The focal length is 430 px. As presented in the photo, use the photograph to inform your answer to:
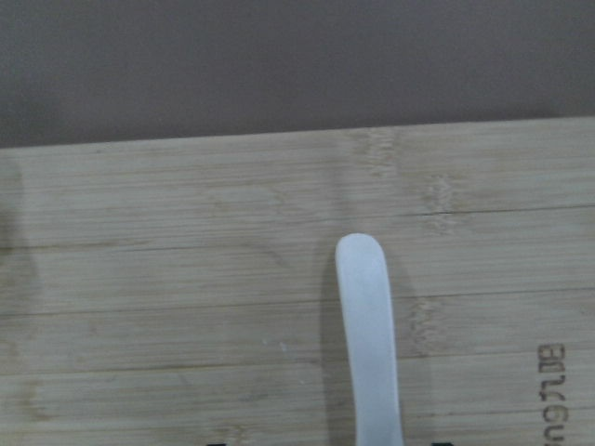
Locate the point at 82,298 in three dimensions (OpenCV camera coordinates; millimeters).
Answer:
(-80, 27, 160)

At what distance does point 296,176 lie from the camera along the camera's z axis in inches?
6.31

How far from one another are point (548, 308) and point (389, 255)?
62mm

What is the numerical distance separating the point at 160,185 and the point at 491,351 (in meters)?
0.137

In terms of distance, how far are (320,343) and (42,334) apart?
10.3 centimetres

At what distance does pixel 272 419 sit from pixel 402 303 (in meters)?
0.064

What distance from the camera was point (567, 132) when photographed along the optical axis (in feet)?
0.522

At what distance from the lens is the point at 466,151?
6.30 inches

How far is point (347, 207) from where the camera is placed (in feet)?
0.526

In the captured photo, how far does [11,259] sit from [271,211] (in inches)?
3.85

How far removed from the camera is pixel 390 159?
160 millimetres

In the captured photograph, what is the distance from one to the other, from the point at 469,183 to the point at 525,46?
6.2 centimetres

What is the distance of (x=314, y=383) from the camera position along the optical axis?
0.160 metres

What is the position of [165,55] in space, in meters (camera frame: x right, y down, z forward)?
(-0.052, -0.067, 0.170)

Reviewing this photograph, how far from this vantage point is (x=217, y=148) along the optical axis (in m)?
0.160

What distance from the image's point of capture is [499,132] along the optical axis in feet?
0.524

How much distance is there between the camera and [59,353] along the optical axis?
0.159m

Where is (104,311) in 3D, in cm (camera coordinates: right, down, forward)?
(-7.1, 3.2, 16.0)
